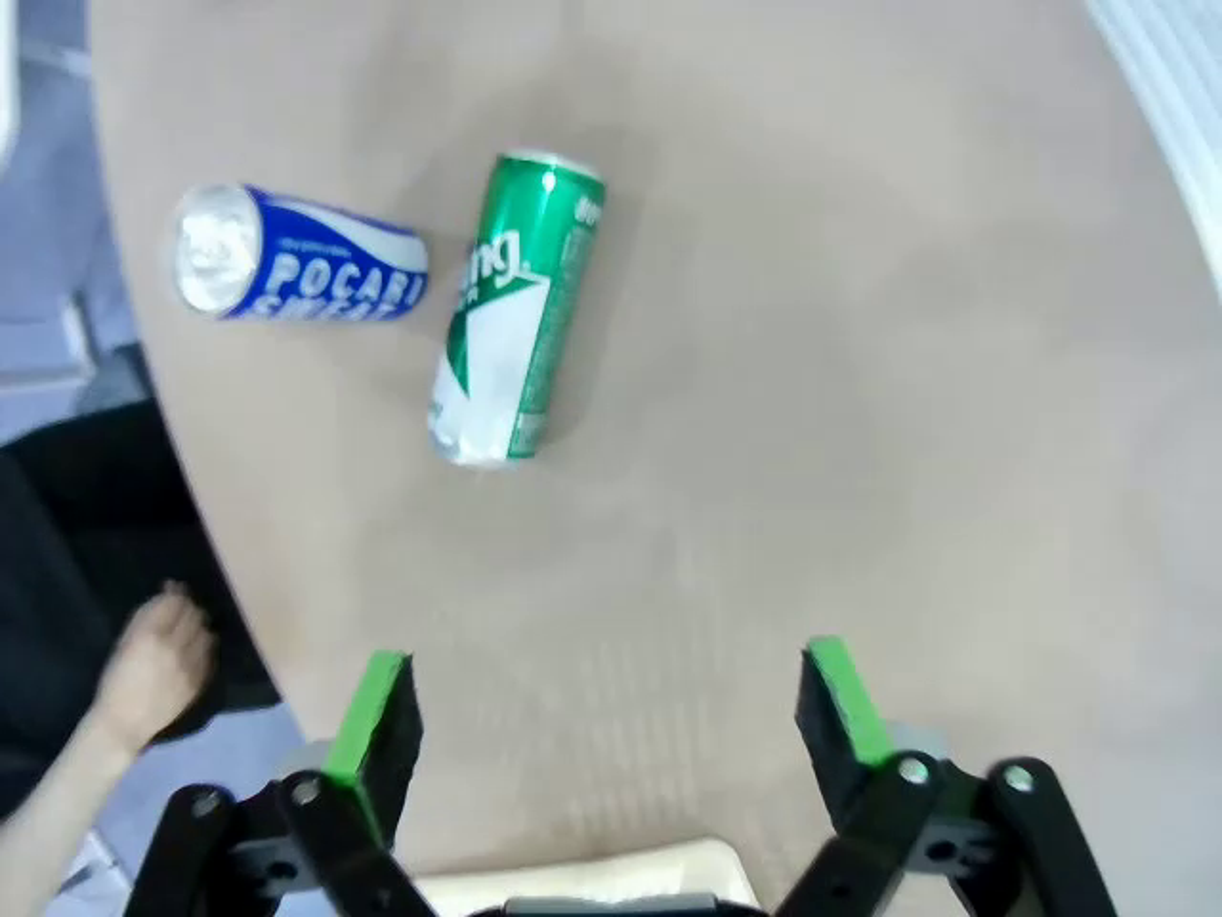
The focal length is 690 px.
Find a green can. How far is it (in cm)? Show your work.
Position in the image: (516, 304)
Edge pixels: (473, 465), (556, 154)
Size in pixels = sqrt((556 - 473)**2 + (465 - 154)**2) = 322 px
Actual size ~ 13.5 cm
Distance = focal length * actual size / size in pixels = 690 * 13.5 / 322 = 28.9 cm
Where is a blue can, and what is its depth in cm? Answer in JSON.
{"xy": [296, 256], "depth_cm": 23.2}
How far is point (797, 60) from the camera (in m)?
0.275
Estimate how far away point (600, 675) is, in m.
0.348
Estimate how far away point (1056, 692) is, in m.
0.291
